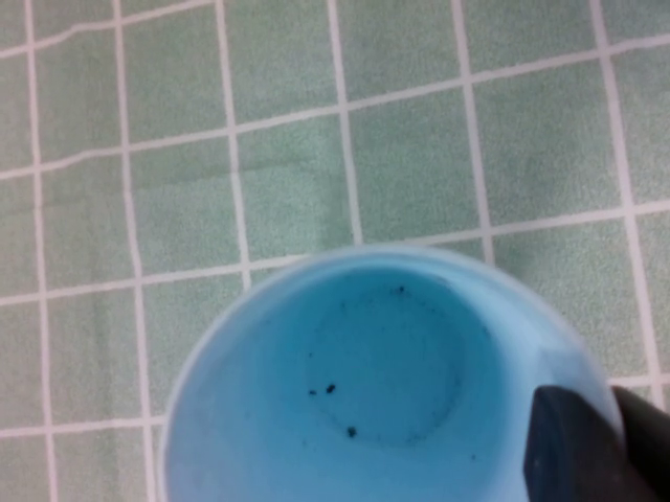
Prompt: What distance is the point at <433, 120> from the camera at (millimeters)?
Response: 214 millimeters.

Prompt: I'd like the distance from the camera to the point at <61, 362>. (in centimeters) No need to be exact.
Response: 25 centimeters.

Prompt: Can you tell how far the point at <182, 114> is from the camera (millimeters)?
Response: 239 millimeters.

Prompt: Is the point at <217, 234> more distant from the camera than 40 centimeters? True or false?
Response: False.

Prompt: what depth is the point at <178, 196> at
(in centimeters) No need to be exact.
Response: 24 centimeters.

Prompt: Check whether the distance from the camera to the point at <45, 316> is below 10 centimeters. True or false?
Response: False.

